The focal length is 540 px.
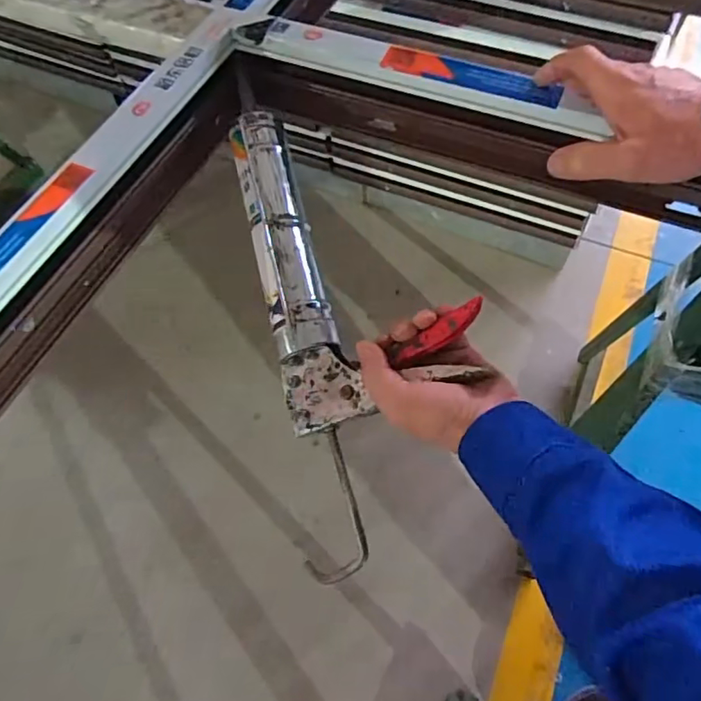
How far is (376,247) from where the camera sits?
1.487m

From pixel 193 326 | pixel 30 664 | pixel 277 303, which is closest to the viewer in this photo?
pixel 277 303

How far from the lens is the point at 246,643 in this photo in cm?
105.1

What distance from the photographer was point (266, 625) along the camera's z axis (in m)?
1.069

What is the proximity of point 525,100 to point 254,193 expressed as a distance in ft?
0.792

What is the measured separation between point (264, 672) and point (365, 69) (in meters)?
1.043

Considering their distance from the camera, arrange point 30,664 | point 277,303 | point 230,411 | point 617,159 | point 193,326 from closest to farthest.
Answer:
point 617,159 < point 277,303 < point 30,664 < point 230,411 < point 193,326

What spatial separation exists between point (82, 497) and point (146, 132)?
86.7 cm

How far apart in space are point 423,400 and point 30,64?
81.66 inches

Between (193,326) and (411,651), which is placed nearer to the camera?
(411,651)

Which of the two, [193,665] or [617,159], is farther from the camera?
[193,665]

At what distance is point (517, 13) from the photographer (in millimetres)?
953

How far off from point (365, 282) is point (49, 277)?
1.024m

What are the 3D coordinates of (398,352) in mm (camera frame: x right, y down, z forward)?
(37, 2, 412)

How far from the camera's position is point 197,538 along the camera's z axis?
111.5 cm

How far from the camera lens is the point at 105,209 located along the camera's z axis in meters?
0.452

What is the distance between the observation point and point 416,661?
1.039 metres

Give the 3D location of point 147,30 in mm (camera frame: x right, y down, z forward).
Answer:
(-240, -378, 641)

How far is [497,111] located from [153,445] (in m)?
0.985

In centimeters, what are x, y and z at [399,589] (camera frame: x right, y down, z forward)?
(9.5, 46.2, 104.7)

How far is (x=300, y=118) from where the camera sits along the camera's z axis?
21.68 inches

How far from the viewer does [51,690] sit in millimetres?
941

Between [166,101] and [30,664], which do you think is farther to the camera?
[30,664]
